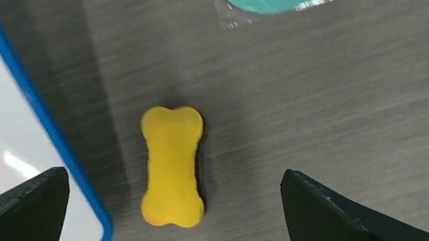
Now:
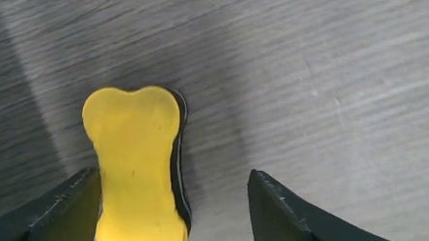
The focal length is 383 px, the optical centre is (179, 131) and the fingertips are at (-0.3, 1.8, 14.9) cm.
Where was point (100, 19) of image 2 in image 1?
[157, 68]
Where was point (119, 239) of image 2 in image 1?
[157, 211]
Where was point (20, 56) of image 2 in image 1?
[106, 90]
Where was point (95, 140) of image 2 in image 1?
[148, 138]
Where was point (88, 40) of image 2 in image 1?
[148, 81]
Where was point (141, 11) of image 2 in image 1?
[182, 65]
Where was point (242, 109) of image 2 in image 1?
[244, 128]
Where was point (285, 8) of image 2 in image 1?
[271, 66]
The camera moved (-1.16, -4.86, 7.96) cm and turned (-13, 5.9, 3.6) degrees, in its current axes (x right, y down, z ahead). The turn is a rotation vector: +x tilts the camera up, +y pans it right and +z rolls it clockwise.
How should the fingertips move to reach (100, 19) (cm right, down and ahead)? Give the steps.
Same point in image 1: (157, 68)
Lens distortion: small
Corrected for the turn = (157, 68) rotated by (13, -5.9, -3.6) degrees = (107, -25)
Parallax in y = -25 - 19 = -44 px
Pixels from centre = -25 - 131 = -156 px
Depth = (focal length · move down - pixels from centre · move ahead) / parallax = (383 · (-4.86) - (-156) · 7.96) / (-44) = (-1861.38 - (-1241.76)) / (-44) = -619.62 / (-44) = 14.1 cm
Right of the camera = (x - centre x) · depth / focal length = (100 - 179) · 14.1 / 383 = -2.9 cm
Down from the camera = (y - centre y) · depth / focal length = (19 - 131) · 14.1 / 383 = -4.1 cm
Offset = (right, down, depth) - fingertips = (-2.9, -4.1, 14.1) - (-0.3, 1.8, 14.9) = (-2.6, -5.9, -0.8) cm
Is that point where the fingertips would close? no
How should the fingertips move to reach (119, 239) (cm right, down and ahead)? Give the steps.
Same point in image 1: (157, 211)
Lens distortion: small
Corrected for the turn = (157, 211) rotated by (13, -5.9, -3.6) degrees = (120, 126)
Parallax in y = 126 - 239 = -113 px
Pixels from centre = 126 - 131 = -5 px
Depth = (focal length · move down - pixels from centre · move ahead) / parallax = (383 · (-4.86) - (-5) · 7.96) / (-113) = (-1861.38 - (-39.8)) / (-113) = -1821.58 / (-113) = 16.1 cm
Right of the camera = (x - centre x) · depth / focal length = (119 - 179) · 16.1 / 383 = -2.5 cm
Down from the camera = (y - centre y) · depth / focal length = (239 - 131) · 16.1 / 383 = 4.5 cm
Offset = (right, down, depth) - fingertips = (-2.5, 4.5, 16.1) - (-0.3, 1.8, 14.9) = (-2.2, 2.7, 1.2) cm
Is that point where the fingertips would close? no
